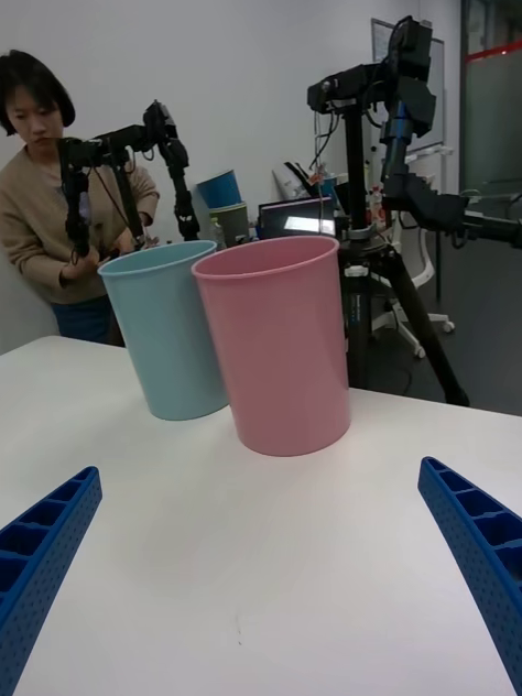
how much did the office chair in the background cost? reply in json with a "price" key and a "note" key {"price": null, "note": "can't tell from the photo"}
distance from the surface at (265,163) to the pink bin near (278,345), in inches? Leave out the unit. 93
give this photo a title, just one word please robotics
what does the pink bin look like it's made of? smooth plastic
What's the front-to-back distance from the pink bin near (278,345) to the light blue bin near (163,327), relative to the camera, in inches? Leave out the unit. 4
